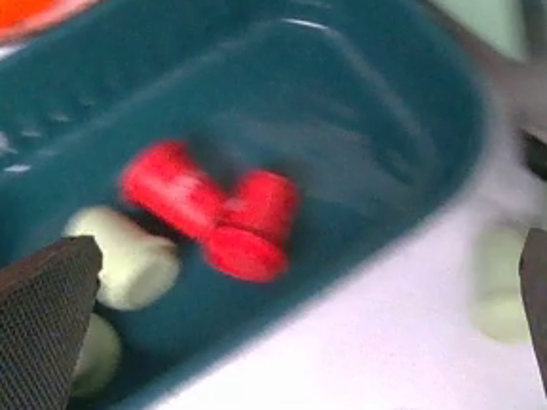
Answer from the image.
### For this image, determine the depth of the surface at (19,188).
14.4 in

### Give me the range from the camera to the surface at (287,207).
13.2 in

### what is distance between the surface at (498,386) and the surface at (426,149)
4.4 in

### Give the depth of the surface at (426,149) relative to the camera.
13.9 in

